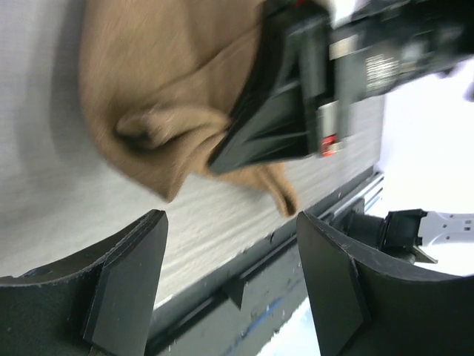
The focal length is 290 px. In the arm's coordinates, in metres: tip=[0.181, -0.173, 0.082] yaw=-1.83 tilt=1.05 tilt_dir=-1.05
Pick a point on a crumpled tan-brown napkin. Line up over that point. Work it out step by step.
Crumpled tan-brown napkin: at (149, 74)
Spot straight below the gripper: (142, 190)
Offset right in the picture ~ 0.001 m
Offset up in the picture ~ 0.074 m
Picture right, in the arm's axes = (cos(yaw), sin(yaw)) = (cos(-1.83), sin(-1.83)) = (-0.256, -0.967)
Picture up, in the arm's axes = (-sin(yaw), cos(yaw)) = (0.967, -0.256)
Move = offset right * picture right + offset up * picture up = 0.001 * (-0.256, -0.967) + 0.074 * (0.967, -0.256) = (0.071, -0.020) m
Goal = tip + move = (0.181, -0.173) + (0.071, -0.020) = (0.252, -0.193) m
Distance to move = sqrt(0.071**2 + (-0.020)**2) = 0.074 m
Lined up already (within 0.02 m)? 0.074 >= 0.02, so no
